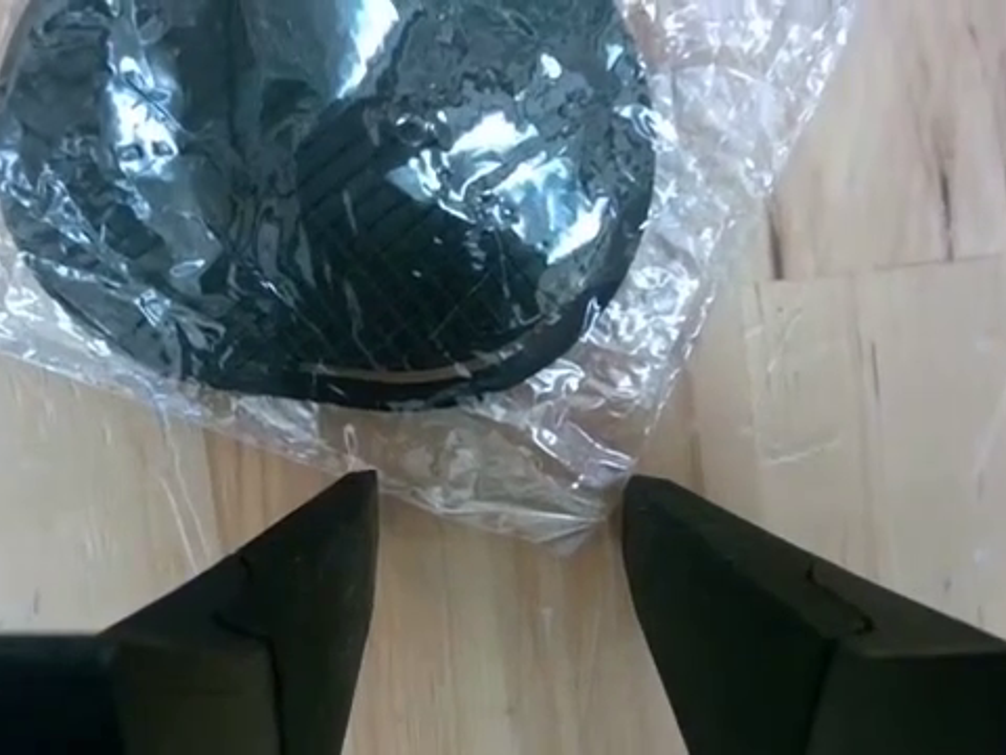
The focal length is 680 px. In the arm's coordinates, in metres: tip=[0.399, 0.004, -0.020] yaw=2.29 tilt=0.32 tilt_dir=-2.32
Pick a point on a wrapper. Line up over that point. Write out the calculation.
Wrapper: at (344, 221)
Spot straight below the gripper: (501, 496)
Offset right in the image ~ -0.023 m
Offset up in the image ~ 0.041 m
Image right, in the arm's axes = (cos(yaw), sin(yaw)) = (cos(2.29), sin(2.29)) = (-0.659, 0.752)
Image up, in the arm's axes = (-sin(yaw), cos(yaw)) = (-0.752, -0.659)
Move = offset right * image right + offset up * image up = -0.023 * (-0.659, 0.752) + 0.041 * (-0.752, -0.659) = (-0.016, -0.044) m
New position = tip + move = (0.399, 0.004) + (-0.016, -0.044) = (0.383, -0.040) m
Distance to move = sqrt((-0.016)**2 + (-0.044)**2) = 0.047 m
Already lined up (within 0.02 m)? 0.047 >= 0.02, so no
